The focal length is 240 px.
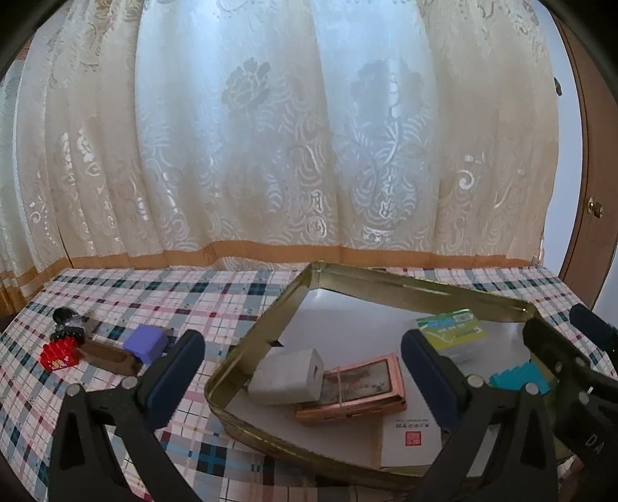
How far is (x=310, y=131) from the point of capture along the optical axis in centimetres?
24.8

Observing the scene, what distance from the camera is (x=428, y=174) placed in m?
0.269

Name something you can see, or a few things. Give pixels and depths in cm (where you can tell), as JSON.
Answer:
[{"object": "purple block", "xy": [147, 342], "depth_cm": 19.3}, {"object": "gold-rimmed tray", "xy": [267, 332], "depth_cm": 19.7}, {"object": "red stamp", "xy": [410, 436], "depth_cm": 10.6}, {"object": "white charger", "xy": [286, 377], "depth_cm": 14.5}, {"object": "copper-framed case", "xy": [359, 386], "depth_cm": 13.8}, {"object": "red brick", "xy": [58, 353]}]

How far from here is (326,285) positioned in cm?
28.3

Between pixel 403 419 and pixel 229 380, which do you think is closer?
pixel 403 419

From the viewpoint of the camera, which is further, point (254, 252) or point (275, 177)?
point (254, 252)

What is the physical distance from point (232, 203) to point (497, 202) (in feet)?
1.397

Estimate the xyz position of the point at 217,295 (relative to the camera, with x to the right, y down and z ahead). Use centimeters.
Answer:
(-11.2, 4.2, 29.5)

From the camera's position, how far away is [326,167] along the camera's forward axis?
0.278 metres

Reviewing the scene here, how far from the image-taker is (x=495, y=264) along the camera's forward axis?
0.342 m

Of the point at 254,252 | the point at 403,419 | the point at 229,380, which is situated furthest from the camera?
the point at 254,252

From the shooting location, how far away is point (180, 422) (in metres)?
0.141

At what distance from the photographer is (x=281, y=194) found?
303 mm

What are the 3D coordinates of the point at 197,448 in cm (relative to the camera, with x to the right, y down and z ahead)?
(-7.9, 13.7, 12.3)

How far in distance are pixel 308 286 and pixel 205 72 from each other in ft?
1.103

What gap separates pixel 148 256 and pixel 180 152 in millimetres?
186

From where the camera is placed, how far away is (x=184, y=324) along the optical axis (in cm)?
24.4

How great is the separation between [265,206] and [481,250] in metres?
0.375
